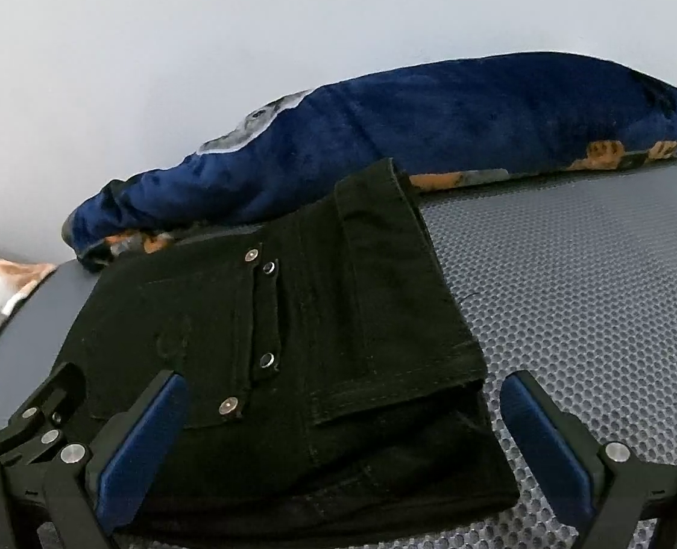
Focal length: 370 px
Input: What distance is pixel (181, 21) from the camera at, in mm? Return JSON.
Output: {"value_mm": 435}
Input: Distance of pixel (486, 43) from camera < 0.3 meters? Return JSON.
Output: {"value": false}
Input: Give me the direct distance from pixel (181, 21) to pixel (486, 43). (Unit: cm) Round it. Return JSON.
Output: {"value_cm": 46}
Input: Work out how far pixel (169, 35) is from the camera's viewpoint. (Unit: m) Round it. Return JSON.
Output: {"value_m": 0.45}
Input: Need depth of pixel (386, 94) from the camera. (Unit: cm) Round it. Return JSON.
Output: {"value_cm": 33}
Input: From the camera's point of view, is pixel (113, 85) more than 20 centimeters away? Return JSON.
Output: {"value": true}
